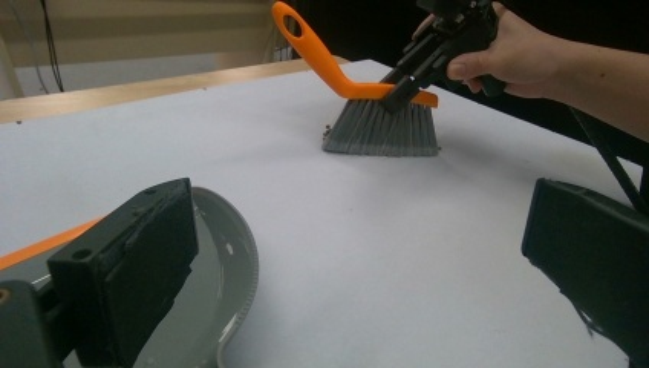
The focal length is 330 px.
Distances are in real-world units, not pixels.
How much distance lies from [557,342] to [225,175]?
0.926 feet

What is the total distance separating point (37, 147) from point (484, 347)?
386 mm

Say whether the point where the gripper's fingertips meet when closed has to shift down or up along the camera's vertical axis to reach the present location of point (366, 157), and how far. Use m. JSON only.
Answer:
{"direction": "up", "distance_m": 0.032}

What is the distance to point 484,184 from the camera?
36.9 centimetres

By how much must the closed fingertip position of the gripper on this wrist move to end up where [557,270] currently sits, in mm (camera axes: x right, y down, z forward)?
(46, 19, -32)

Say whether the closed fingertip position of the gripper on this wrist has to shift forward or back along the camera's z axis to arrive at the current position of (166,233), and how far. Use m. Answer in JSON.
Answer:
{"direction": "back", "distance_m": 0.037}

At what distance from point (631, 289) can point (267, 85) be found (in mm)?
497

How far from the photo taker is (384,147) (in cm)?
37.9

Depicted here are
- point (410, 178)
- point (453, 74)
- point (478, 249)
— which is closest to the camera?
point (478, 249)

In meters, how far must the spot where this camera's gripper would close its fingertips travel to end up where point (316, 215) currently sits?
0.172

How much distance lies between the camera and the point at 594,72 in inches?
12.60

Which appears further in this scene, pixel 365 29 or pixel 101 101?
pixel 365 29

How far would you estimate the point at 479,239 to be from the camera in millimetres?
290

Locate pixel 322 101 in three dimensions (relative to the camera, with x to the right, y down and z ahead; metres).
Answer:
(-0.004, -0.120, 0.486)

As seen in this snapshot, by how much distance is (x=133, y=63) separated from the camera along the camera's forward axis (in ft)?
4.577

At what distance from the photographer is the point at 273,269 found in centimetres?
22.8

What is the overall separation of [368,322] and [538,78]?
299 mm

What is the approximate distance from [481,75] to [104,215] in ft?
1.242

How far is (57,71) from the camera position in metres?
1.243

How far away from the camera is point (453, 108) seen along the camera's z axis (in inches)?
22.31

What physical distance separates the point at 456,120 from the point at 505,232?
26.0 centimetres

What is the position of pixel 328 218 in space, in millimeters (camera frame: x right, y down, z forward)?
(3, 29, 280)

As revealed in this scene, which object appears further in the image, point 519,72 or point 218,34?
point 218,34

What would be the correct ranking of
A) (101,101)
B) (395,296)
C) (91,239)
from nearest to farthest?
(91,239)
(395,296)
(101,101)

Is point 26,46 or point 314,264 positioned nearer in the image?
point 314,264

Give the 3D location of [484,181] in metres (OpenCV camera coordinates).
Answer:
(0.181, -0.003, 0.375)

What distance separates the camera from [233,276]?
0.203 m
